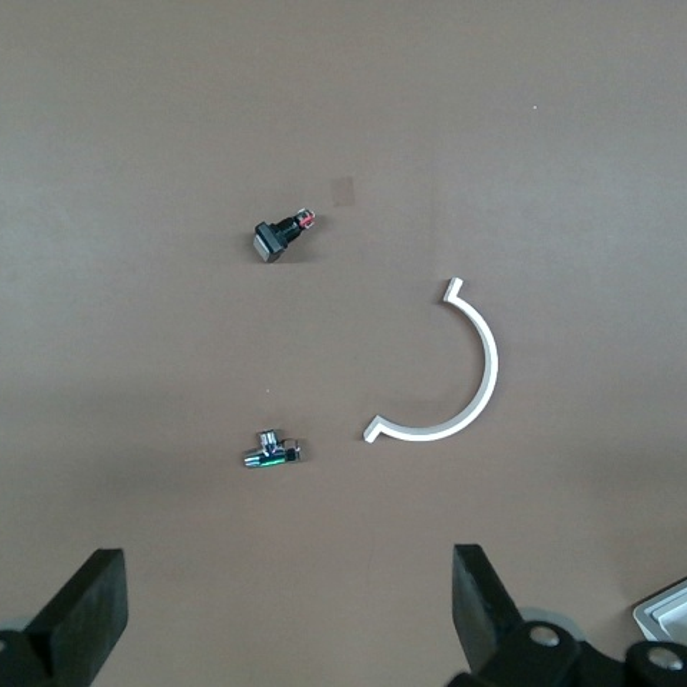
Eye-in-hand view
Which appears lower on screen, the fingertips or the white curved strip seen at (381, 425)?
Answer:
The fingertips.
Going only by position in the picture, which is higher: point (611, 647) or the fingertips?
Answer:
The fingertips.
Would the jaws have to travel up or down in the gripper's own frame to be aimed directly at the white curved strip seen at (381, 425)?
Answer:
Down.
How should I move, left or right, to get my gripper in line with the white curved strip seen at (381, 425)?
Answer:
Right.
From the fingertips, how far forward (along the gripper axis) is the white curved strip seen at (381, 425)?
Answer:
41.7 centimeters.
